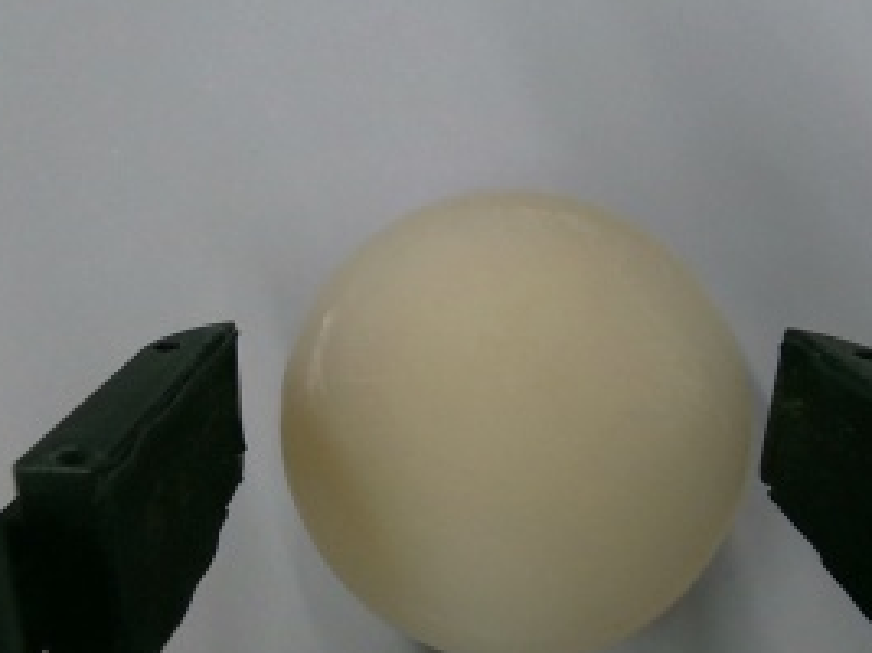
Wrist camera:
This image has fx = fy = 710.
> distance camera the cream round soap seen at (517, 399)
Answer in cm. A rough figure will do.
About 10 centimetres.
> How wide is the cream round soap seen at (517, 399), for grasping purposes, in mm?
65 millimetres, roughly.
